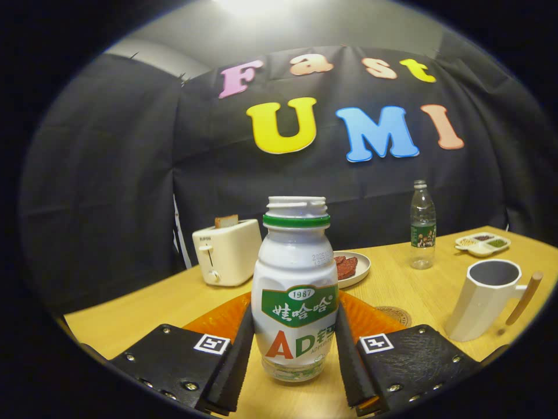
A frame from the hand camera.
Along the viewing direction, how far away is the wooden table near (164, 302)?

The wooden table near (164, 302) sits about 0.331 m away.

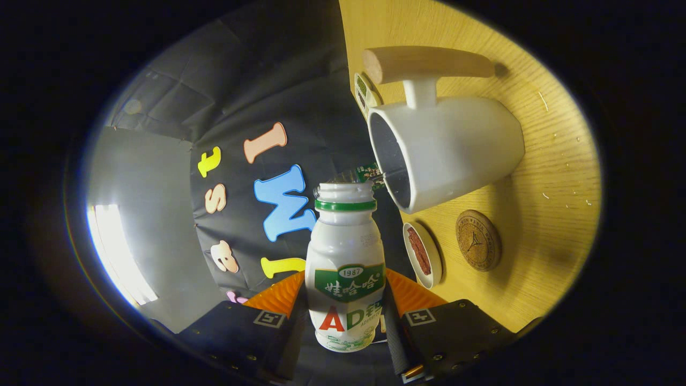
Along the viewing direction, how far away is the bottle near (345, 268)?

The bottle near (345, 268) sits about 0.094 m away.

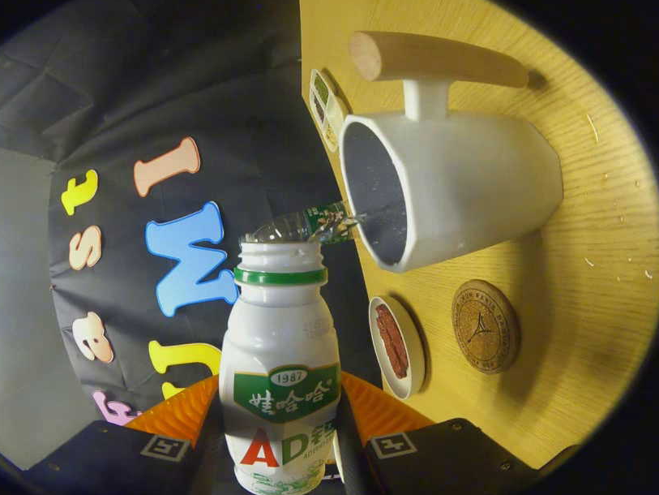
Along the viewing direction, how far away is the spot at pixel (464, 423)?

The spot at pixel (464, 423) sits about 0.065 m away.

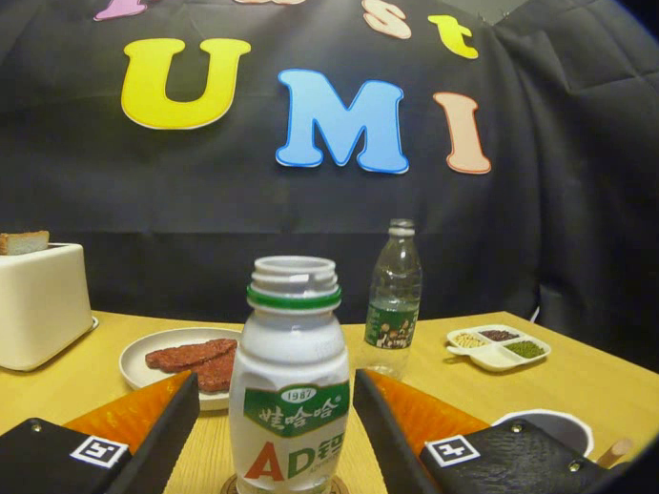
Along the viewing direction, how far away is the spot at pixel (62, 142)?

The spot at pixel (62, 142) sits about 0.518 m away.

